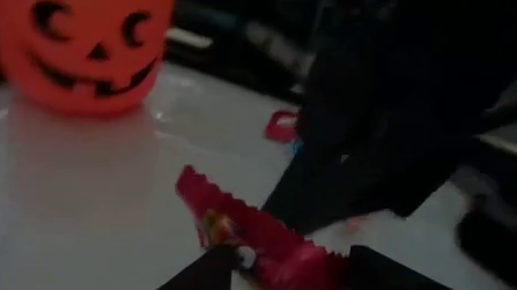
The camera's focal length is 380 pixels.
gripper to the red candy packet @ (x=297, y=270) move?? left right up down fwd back right by 0.1 centimeters, then down by 0.0 centimeters, then back by 0.3 centimeters
